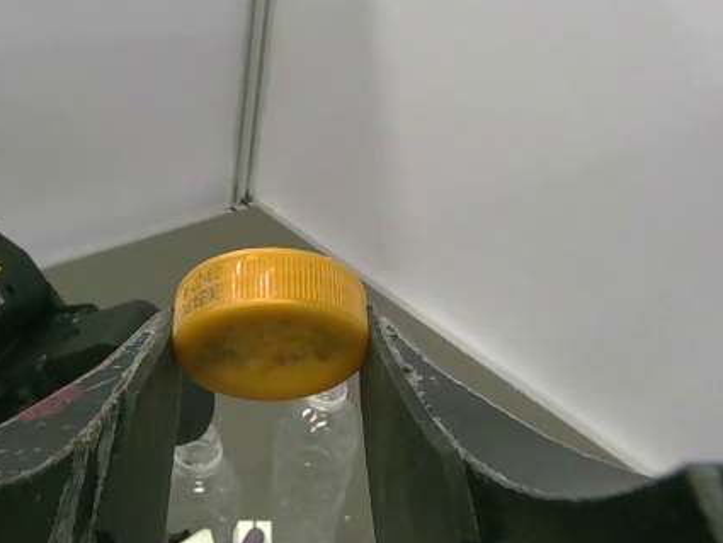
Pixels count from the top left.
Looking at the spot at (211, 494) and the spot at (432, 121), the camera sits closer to the spot at (211, 494).
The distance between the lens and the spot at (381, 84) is 0.89m.
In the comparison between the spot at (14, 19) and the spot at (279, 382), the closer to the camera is the spot at (279, 382).
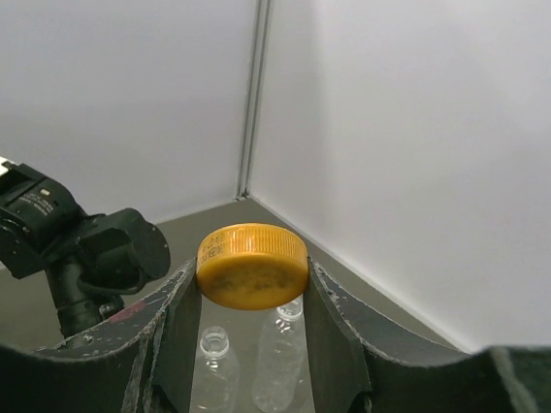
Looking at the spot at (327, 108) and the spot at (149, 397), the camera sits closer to the spot at (149, 397).
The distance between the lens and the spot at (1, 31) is 0.62m.
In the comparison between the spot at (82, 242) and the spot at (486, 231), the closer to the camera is the spot at (82, 242).
